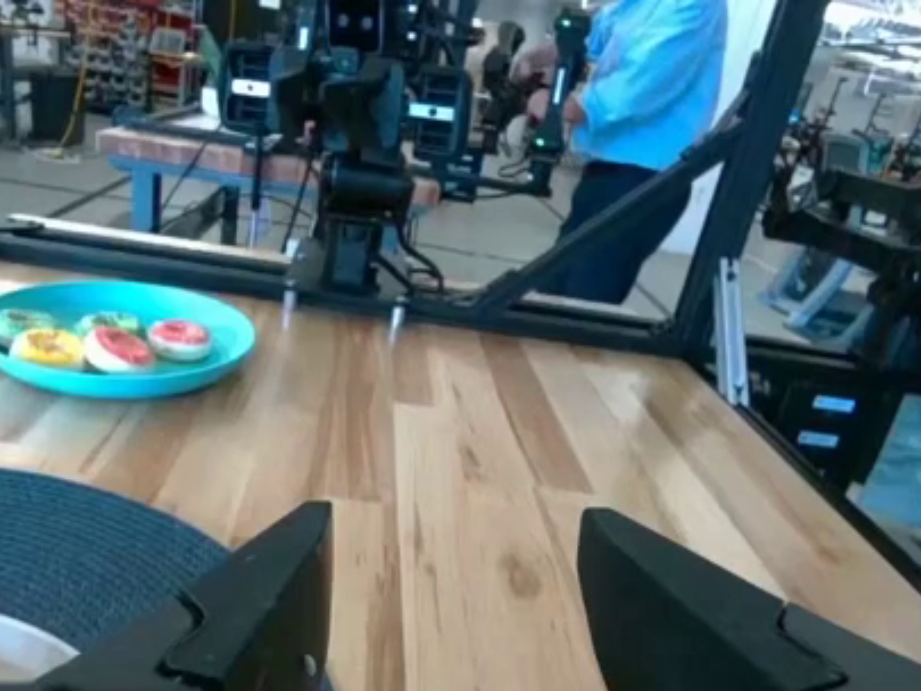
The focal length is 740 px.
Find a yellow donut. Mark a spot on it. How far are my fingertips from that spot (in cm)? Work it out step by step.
Where the fingertips would meet: pixel (473, 546), depth ≈ 11.0 cm
Yellow donut: pixel (48, 348), depth ≈ 51.2 cm
Ahead = object depth - fingertip depth = 51.2 - 11.0 = 40.2 cm
Right of the fingertips ≈ -25.9 cm
Down from the fingertips ≈ -6.7 cm
Total distance = sqrt(ahead^2 + right^2 + down^2) = sqrt(40.2^2 + (-25.9)^2 + (-6.7)^2) = 48.3 cm
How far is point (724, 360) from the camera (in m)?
0.736
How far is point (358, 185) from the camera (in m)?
0.684
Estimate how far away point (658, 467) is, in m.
0.552
